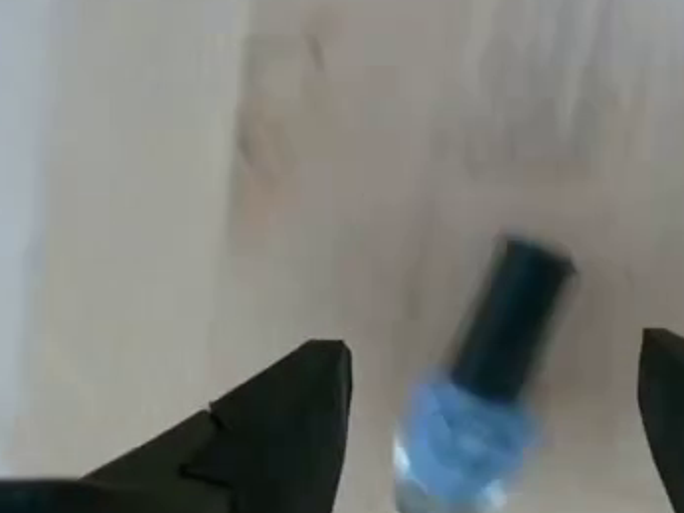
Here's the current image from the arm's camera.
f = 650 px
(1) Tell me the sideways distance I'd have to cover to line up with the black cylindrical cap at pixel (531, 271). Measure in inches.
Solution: right 0.4 in
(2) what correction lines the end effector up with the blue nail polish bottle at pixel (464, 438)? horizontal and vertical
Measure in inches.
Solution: left 0.1 in and down 1.2 in
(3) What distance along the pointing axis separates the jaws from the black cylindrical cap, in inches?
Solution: 1.0 in
